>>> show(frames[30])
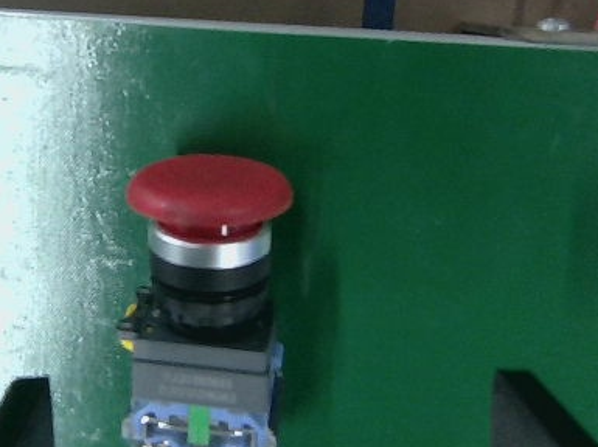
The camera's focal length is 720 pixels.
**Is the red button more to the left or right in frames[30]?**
left

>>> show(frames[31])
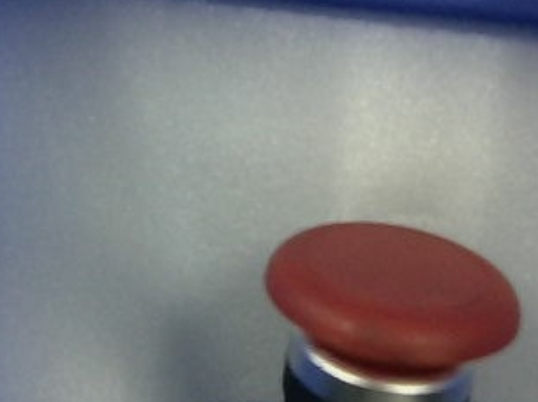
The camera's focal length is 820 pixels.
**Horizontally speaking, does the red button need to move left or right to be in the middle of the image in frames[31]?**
left

